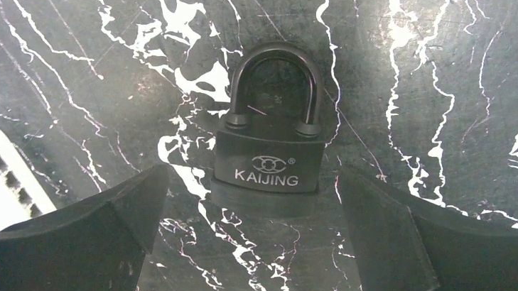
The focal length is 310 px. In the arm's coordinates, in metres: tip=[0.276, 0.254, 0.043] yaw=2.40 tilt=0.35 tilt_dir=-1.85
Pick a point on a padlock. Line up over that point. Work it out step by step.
Padlock: pixel (268, 161)
Spot straight below the gripper: (241, 167)
Error right in the picture ~ 0.013 m
Error up in the picture ~ 0.005 m
Picture right, in the arm's axes = (cos(yaw), sin(yaw)) = (cos(2.40), sin(2.40)) = (-0.737, 0.675)
Picture up, in the arm's axes = (-sin(yaw), cos(yaw)) = (-0.675, -0.737)
Move = error right * picture right + error up * picture up = 0.013 * (-0.737, 0.675) + 0.005 * (-0.675, -0.737) = (-0.013, 0.005) m
New position = tip + move = (0.276, 0.254) + (-0.013, 0.005) = (0.263, 0.259) m
Distance to move = sqrt((-0.013)**2 + 0.005**2) = 0.014 m
Lined up to begin with (within 0.02 m)? 0.014 < 0.02, so yes
